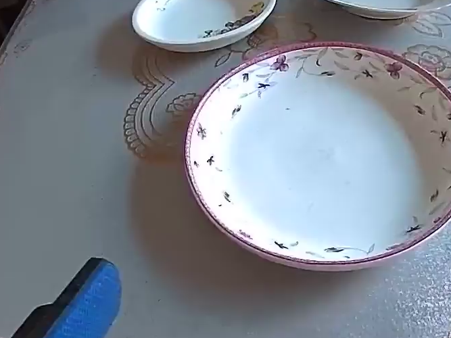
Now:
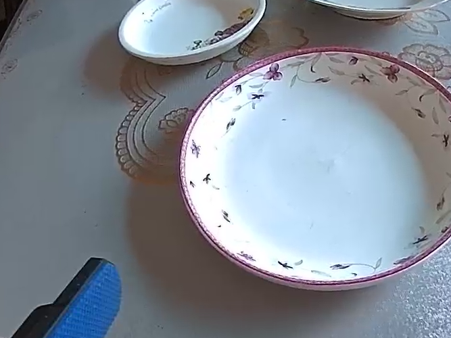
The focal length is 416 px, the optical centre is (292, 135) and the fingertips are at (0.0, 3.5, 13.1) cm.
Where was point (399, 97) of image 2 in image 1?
[401, 94]
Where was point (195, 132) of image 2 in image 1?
[202, 116]
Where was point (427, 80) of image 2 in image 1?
[429, 78]
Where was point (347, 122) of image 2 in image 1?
[349, 114]
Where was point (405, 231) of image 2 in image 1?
[399, 220]
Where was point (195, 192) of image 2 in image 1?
[199, 171]
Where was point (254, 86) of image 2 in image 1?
[261, 75]
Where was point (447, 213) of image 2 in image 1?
[440, 205]
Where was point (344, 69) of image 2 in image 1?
[349, 65]
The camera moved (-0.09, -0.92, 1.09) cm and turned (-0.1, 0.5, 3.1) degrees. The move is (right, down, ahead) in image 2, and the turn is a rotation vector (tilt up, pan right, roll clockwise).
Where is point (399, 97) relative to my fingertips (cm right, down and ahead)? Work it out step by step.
In image 1: (401, 94)
Lens distortion: small
With the camera's turn undone = (401, 94) rotated by (0.1, -0.5, -3.1) degrees = (395, 88)
Shift in y = 88 - 97 = -9 px, too small to triangulate
Depth ~ 31.8 cm
Right of the camera ~ 8.4 cm
Down from the camera ~ -3.0 cm
Offset = (right, down, depth) - fingertips = (8.4, -3.0, 31.8) - (0.0, 3.5, 13.1) = (8.4, -6.5, 18.7) cm
Is that point where the fingertips would close? no
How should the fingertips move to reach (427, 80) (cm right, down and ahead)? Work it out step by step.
In image 1: (429, 78)
Lens distortion: small
With the camera's turn undone = (429, 78) rotated by (0.1, -0.5, -3.1) degrees = (422, 70)
Shift in y = 70 - 80 = -10 px
Pixels from centre = 70 - 135 = -65 px
Depth = (focal length * move down - pixels from centre * move ahead) / shift = (416 * (-0.92) - (-65) * 1.09) / (-10) = (-382.72 - (-70.85)) / (-10) = -311.87 / (-10) = 31.2 cm
Right of the camera ~ 10.6 cm
Down from the camera ~ -4.4 cm
Offset = (right, down, depth) - fingertips = (10.6, -4.4, 31.2) - (0.0, 3.5, 13.1) = (10.6, -7.9, 18.1) cm
Is that point where the fingertips would close? no
